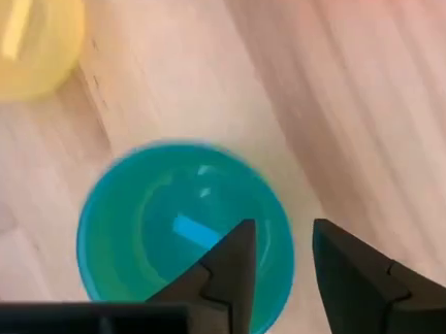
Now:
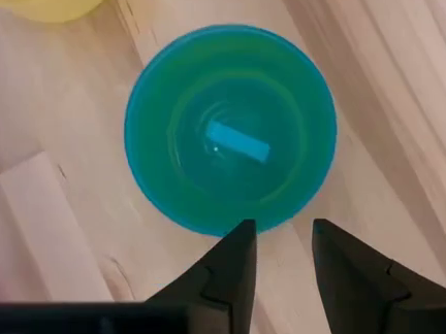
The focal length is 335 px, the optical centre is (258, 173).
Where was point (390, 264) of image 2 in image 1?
on the gripper
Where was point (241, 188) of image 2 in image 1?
hidden
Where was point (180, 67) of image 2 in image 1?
[134, 175]
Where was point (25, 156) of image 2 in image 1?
[2, 230]
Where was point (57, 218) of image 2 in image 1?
[34, 292]
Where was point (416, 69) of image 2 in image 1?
[405, 164]
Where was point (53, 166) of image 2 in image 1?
[28, 242]
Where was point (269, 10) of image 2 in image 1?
[242, 91]
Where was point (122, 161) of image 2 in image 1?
hidden
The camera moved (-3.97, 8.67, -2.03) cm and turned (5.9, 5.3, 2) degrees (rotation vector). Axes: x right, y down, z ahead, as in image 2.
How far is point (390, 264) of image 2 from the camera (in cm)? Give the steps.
Match in image 1: it moves with the camera, so can't triangulate
Depth by eye ~ 7.4 cm
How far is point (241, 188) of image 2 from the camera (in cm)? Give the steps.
Match in image 1: hidden, so can't triangulate
Depth by eye ~ 23.2 cm
